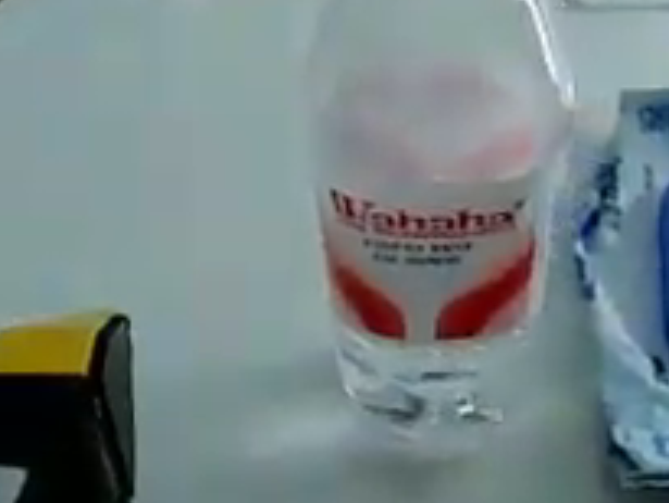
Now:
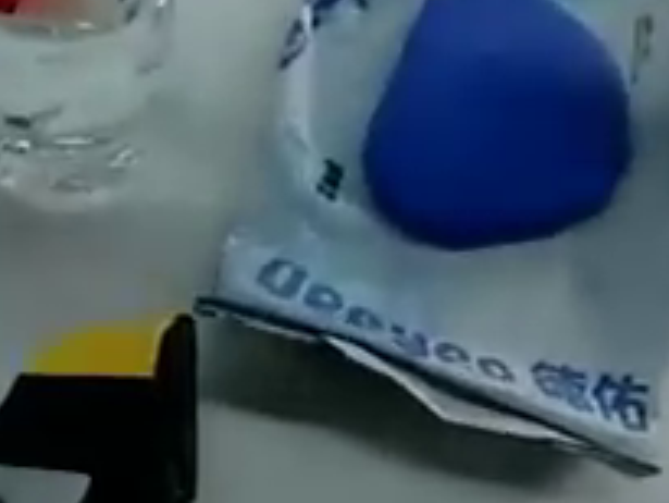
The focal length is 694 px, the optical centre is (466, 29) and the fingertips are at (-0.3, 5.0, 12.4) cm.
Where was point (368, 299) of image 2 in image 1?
out of view
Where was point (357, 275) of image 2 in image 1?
out of view
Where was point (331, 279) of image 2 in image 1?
out of view
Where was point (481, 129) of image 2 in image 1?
out of view
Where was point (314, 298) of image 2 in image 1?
out of view
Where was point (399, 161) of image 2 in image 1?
out of view
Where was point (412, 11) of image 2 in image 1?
[654, 219]
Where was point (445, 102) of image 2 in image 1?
out of view
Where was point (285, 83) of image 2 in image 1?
[598, 310]
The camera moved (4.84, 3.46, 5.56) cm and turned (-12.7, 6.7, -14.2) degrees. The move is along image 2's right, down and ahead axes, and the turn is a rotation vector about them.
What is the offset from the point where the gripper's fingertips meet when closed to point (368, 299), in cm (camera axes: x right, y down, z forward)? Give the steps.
Same point in image 1: out of view, so can't triangulate
Depth ≈ 14.2 cm
Right of the camera ≈ -2.2 cm
Down from the camera ≈ 5.9 cm
From the fingertips = (right, down, depth) − fingertips = (-2.2, 5.9, 14.2) − (-0.3, 5.0, 12.4) = (-1.9, 0.9, 1.8) cm
Between the fingers? no
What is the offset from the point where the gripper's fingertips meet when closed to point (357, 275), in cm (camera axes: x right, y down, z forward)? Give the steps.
Same point in image 1: out of view, so can't triangulate
Depth ≈ 14.8 cm
Right of the camera ≈ -2.5 cm
Down from the camera ≈ 5.5 cm
From the fingertips = (right, down, depth) − fingertips = (-2.5, 5.5, 14.8) − (-0.3, 5.0, 12.4) = (-2.2, 0.5, 2.4) cm
Between the fingers? no
